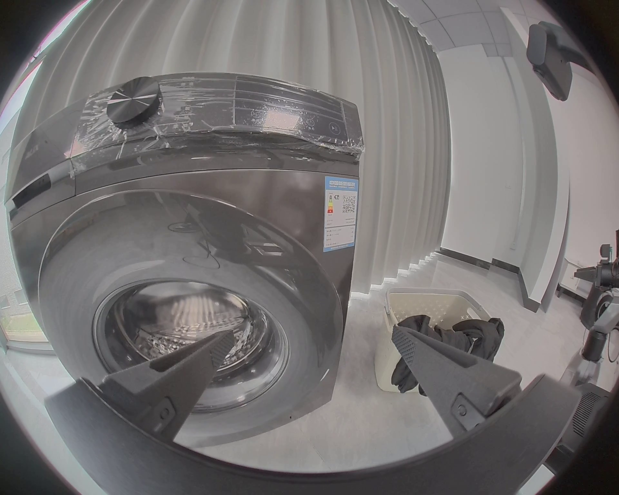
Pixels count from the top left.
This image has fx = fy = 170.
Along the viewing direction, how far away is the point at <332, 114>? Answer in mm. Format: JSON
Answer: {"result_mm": 192}
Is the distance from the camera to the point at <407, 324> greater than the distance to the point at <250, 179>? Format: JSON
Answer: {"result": true}
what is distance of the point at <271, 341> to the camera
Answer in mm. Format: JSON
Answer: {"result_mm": 287}
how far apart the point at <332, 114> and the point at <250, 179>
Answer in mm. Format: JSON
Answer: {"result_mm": 146}
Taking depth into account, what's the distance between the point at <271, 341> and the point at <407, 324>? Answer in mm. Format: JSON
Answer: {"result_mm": 344}
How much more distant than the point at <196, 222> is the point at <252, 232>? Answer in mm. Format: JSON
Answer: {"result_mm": 30}
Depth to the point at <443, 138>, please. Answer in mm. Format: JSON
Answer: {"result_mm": 1331}
